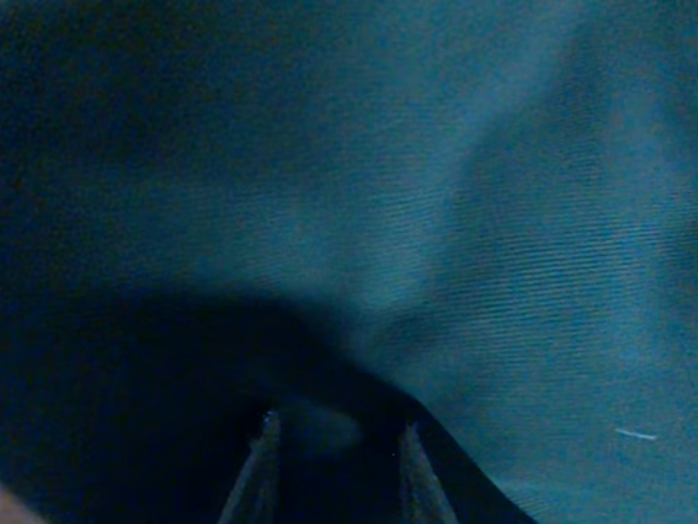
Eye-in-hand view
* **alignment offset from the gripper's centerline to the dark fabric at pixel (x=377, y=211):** 1.0 cm to the right, then 4.1 cm up
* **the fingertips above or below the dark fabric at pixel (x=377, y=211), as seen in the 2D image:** below
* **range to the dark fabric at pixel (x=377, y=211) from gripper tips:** 4.5 cm
